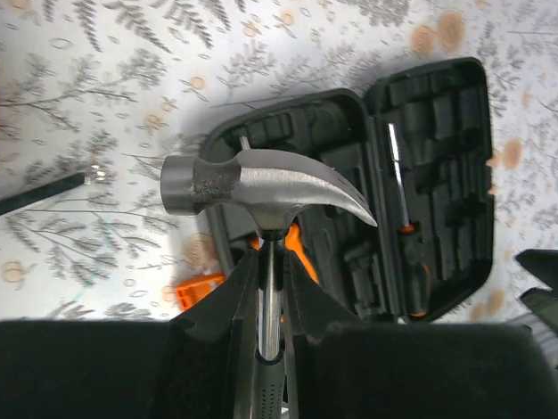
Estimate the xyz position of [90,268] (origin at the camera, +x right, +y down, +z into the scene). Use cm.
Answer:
(-12.9, 4.0, 23.4)

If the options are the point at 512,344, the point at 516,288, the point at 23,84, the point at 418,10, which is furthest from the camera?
the point at 516,288

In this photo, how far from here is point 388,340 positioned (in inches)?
1.28

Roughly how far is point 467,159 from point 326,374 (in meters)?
0.368

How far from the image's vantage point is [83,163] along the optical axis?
221 mm

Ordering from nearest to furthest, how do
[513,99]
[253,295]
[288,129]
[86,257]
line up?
[253,295] → [86,257] → [288,129] → [513,99]

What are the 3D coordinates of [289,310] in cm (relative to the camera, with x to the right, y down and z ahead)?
(0.3, 2.5, 8.7)

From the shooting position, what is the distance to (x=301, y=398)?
6.3 centimetres

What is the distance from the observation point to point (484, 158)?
14.03 inches

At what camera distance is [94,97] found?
21.7 centimetres

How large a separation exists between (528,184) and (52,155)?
21.06 inches

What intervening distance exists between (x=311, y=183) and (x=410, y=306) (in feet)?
0.904

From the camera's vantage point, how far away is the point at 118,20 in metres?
0.216

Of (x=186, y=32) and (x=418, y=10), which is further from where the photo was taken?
(x=418, y=10)

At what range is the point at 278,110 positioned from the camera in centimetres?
24.3

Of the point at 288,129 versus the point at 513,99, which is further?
the point at 513,99

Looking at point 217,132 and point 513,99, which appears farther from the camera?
point 513,99

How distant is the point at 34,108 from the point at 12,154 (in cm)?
3.0

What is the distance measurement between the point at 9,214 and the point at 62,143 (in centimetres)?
5.3

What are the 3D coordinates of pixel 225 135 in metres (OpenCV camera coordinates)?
(-0.037, -0.052, 0.241)

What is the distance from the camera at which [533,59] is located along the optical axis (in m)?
0.414

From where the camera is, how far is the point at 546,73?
432 millimetres

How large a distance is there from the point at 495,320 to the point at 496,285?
0.057m
